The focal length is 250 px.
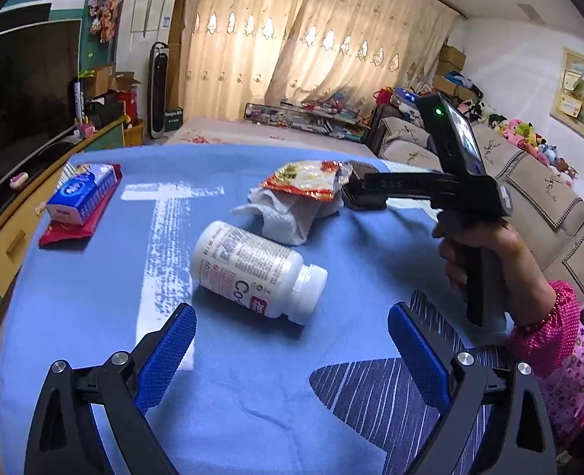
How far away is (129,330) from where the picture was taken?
0.428 ft

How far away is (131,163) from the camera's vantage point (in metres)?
0.248

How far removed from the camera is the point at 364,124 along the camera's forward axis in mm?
2355

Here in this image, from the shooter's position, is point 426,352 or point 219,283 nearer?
point 426,352

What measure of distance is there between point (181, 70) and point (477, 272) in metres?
2.846

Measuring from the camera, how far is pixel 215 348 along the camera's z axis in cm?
13.9

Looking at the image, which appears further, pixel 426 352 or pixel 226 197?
pixel 226 197

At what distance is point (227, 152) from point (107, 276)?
0.207 metres

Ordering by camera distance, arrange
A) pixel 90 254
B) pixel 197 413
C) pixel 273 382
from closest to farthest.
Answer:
pixel 197 413, pixel 273 382, pixel 90 254

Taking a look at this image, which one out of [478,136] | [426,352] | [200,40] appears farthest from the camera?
[200,40]

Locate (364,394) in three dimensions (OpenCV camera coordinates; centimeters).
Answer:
(4.8, 10.3, 13.3)

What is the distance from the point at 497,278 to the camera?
0.511 ft

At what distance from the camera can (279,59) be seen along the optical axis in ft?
6.933

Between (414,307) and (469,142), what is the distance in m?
0.160

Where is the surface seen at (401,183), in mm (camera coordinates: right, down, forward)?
(93, -46, 193)

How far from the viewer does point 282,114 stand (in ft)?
7.378

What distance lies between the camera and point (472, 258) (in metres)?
0.177

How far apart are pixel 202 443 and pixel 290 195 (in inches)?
8.02

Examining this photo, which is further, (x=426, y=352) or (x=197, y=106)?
(x=197, y=106)

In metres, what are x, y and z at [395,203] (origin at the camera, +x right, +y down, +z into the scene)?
(0.151, -0.050, 0.336)

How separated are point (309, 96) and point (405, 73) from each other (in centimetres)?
116.6

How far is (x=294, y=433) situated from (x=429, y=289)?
188 millimetres

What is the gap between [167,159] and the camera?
0.873ft
